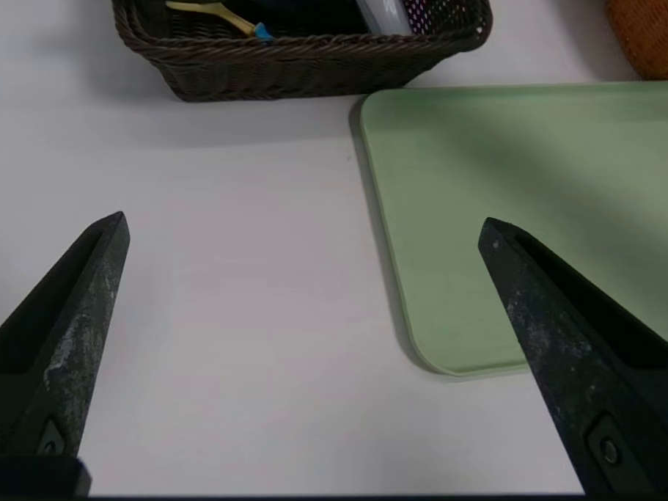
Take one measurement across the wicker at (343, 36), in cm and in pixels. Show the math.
Real size ≈ 28.3 cm
Edge pixels: (135, 51), (490, 27)
Apparent size = √((490 - 135)² + (51 - 27)²) = 356 px
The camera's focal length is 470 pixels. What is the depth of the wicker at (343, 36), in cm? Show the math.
Depth = focal length · real size / apparent size = 470 · 28.3 / 356 = 37.4 cm
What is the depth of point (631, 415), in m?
0.07
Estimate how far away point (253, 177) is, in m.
0.42
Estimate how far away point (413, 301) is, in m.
0.38
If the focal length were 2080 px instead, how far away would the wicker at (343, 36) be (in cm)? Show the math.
Depth = focal length · real size / apparent size = 2080 · 28.3 / 356 = 165.3 cm
